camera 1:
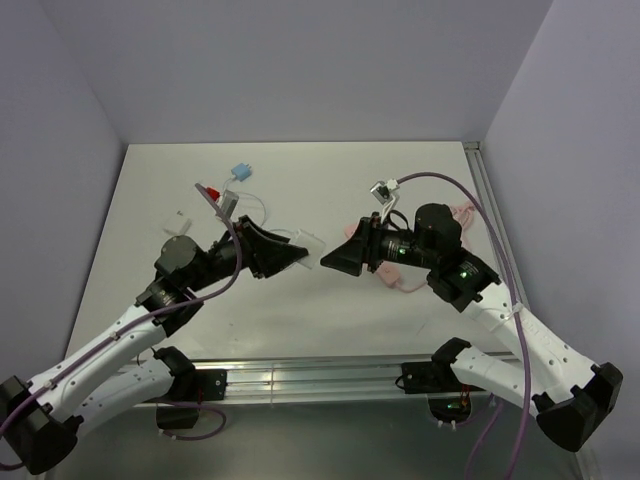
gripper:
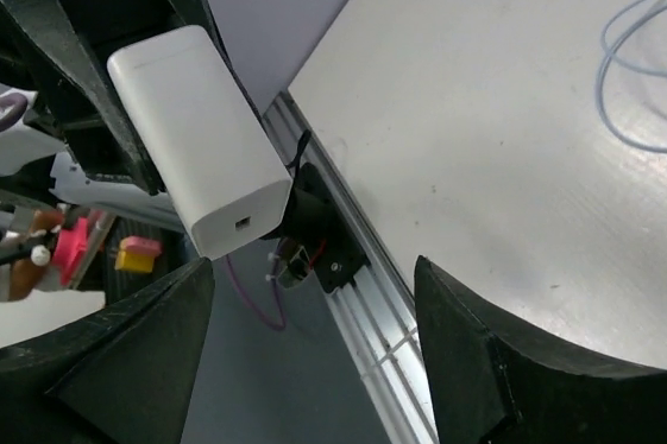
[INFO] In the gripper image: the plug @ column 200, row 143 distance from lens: 0.128m
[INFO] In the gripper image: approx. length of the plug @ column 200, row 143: 0.068m
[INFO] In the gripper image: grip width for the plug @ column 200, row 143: 0.031m
